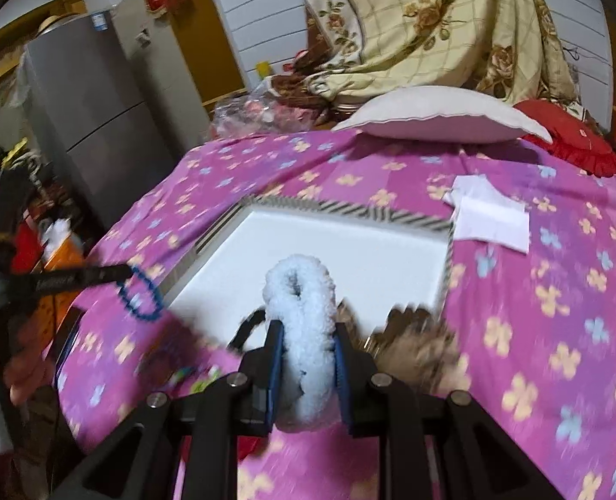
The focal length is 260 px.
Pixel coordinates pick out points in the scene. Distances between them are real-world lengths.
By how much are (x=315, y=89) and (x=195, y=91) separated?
0.94 m

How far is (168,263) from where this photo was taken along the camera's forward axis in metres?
0.41

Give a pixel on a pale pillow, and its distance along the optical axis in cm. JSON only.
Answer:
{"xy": [441, 116], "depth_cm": 37.2}

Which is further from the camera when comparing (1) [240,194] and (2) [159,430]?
(1) [240,194]

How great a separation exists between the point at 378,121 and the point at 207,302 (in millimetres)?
406

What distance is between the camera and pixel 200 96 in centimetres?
123.9

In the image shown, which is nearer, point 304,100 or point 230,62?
point 304,100

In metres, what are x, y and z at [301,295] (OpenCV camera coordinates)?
(-0.003, 0.021, 0.121)

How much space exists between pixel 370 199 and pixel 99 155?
4.257ft

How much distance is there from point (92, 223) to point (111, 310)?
3.584ft

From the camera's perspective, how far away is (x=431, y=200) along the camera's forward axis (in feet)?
1.19

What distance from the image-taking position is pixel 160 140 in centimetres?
126.2

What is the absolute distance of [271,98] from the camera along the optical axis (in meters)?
0.85

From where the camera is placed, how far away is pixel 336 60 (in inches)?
31.18

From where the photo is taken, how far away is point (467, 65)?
536 mm

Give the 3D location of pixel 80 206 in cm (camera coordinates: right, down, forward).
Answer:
(-119.5, -25.0, 98.7)

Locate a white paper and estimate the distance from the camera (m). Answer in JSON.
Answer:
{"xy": [490, 217], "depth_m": 0.280}

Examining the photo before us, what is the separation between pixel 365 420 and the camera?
63 millimetres

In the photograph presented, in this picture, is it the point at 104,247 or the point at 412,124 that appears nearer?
the point at 412,124

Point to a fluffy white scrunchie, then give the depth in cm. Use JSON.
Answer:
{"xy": [303, 307], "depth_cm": 11.4}
